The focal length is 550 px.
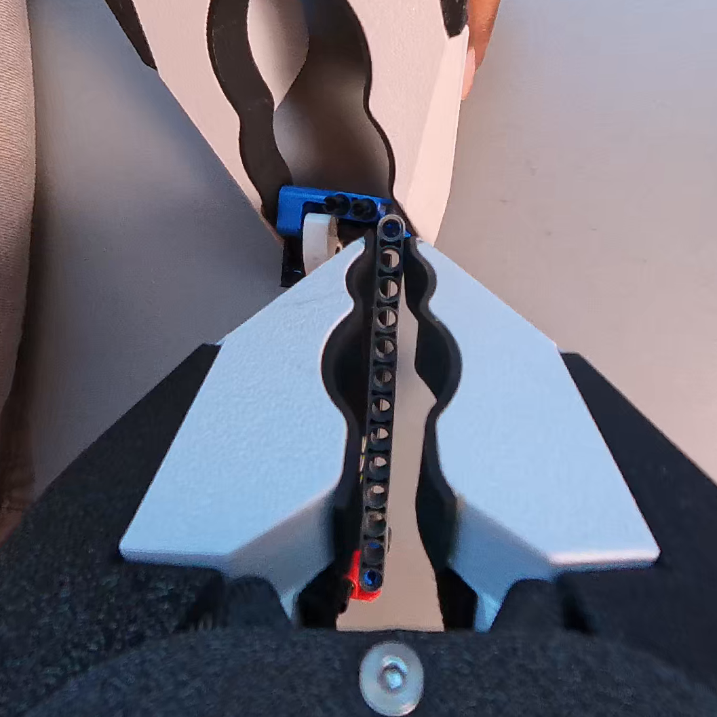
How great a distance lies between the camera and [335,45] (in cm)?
17.4

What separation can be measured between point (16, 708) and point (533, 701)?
48 mm

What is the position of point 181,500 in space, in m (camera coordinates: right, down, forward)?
(-0.022, 0.017, 0.074)

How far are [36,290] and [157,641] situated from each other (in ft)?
0.63

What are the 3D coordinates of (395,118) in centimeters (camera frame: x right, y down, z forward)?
(1.0, -5.9, 12.6)

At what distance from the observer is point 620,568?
0.210 feet

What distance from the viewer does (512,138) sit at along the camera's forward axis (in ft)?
0.54

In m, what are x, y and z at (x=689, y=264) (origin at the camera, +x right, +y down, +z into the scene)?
(0.101, -0.029, 0.156)

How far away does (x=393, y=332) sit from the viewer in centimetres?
14.3

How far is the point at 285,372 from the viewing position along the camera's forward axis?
0.301ft

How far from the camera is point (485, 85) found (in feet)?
0.54

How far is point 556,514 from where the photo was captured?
0.07m

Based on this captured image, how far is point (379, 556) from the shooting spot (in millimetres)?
152

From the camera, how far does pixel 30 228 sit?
0.694 feet
